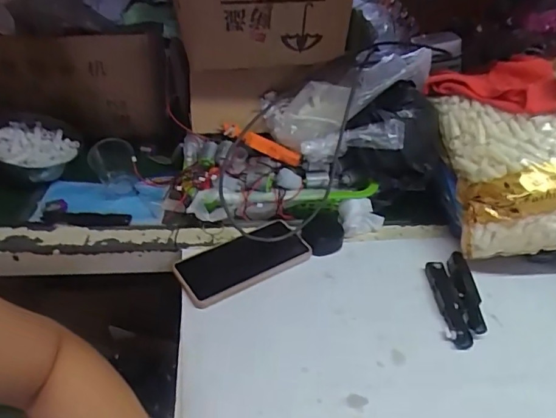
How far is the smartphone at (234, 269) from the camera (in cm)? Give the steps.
Edge pixels: (185, 291), (301, 236)
Real span across the view ≈ 16.4 cm
Apparent span = √((301 - 185)² + (291 - 236)²) = 128 px
Focal length ≈ 480 px
Distance = focal length · real span / apparent span = 480 · 16.4 / 128 = 61.5 cm
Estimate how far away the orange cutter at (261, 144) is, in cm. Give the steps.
Edge pixels: (222, 125), (300, 162)
Real span across the view ≈ 12.4 cm
Apparent span = √((300 - 222)² + (162 - 125)²) = 86 px
Distance = focal length · real span / apparent span = 480 · 12.4 / 86 = 69.2 cm
